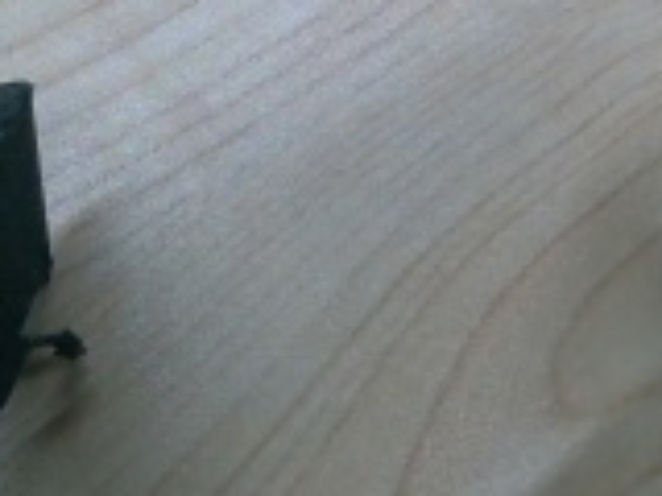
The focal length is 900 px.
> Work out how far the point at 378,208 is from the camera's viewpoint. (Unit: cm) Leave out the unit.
10.6
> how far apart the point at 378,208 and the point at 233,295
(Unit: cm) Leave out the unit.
2.0
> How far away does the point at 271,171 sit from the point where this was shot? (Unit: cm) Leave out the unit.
10.7
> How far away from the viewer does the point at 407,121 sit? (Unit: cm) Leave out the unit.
11.0
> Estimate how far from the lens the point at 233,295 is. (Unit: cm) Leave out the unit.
10.2
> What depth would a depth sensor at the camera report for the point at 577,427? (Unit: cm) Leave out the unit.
9.8
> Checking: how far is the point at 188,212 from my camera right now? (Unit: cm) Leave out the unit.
10.5
